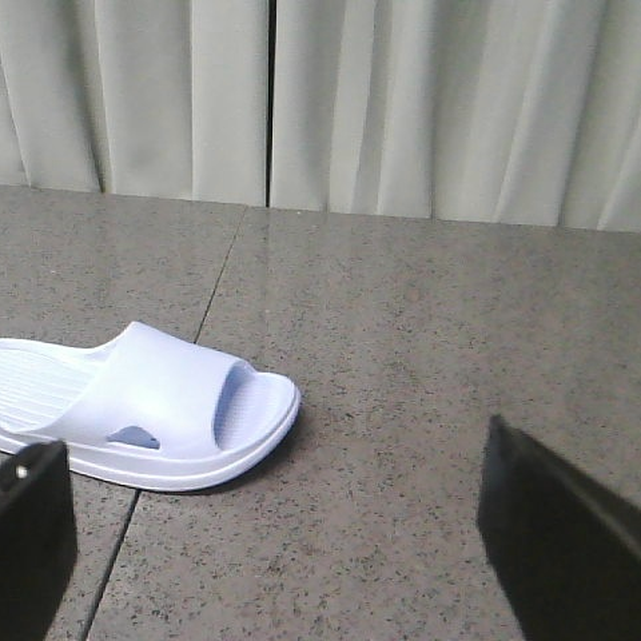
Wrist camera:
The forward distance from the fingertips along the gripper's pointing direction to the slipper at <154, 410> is twenty-five centimetres.
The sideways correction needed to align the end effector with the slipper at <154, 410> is seven centimetres left.
